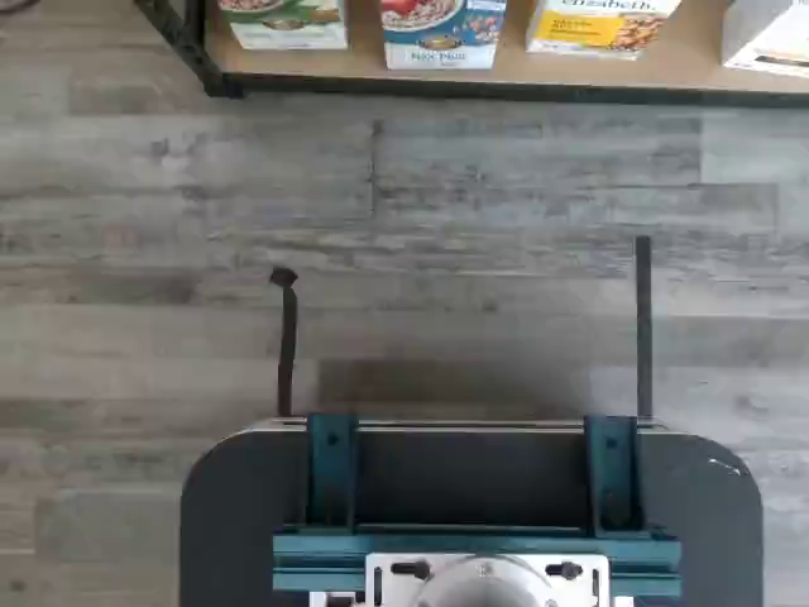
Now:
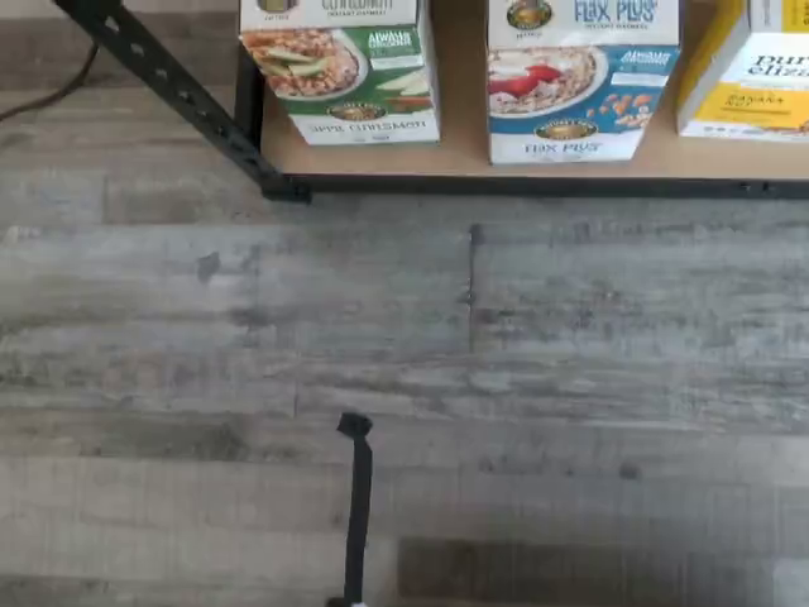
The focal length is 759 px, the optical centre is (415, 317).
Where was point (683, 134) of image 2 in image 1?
[529, 50]
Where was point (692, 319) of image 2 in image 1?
[538, 194]
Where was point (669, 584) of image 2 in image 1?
[516, 387]
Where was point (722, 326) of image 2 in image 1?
[560, 200]
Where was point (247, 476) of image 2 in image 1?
[198, 317]
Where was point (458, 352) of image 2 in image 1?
[364, 219]
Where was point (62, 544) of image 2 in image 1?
[47, 373]
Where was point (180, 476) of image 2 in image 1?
[143, 317]
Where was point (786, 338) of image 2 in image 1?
[605, 207]
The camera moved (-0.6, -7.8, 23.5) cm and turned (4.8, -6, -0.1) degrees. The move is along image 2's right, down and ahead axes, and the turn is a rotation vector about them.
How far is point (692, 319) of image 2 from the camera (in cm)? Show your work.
In image 1: (538, 194)
Lens distortion: small
With the camera's turn undone = (538, 194) rotated by (-4.8, 6, 0.1) degrees = (620, 257)
Parallax in x = 620 - 692 = -72 px
Pixels from centre = 620 - 415 = 205 px
Depth = (focal length · move right - pixels from centre · move ahead) / parallax = (759 · (-0.6) - 205 · 23.5) / (-72) = (-455.4 - 4817.5) / (-72) = -5272.9 / (-72) = 73.2 cm
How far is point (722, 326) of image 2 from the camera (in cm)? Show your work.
In image 1: (560, 200)
Lens distortion: small
With the camera's turn undone = (560, 200) rotated by (-4.8, 6, 0.1) degrees = (643, 263)
Parallax in x = 643 - 722 = -79 px
Pixels from centre = 643 - 415 = 228 px
Depth = (focal length · move right - pixels from centre · move ahead) / parallax = (759 · (-0.6) - 228 · 23.5) / (-79) = (-455.4 - 5358) / (-79) = -5813.4 / (-79) = 73.6 cm
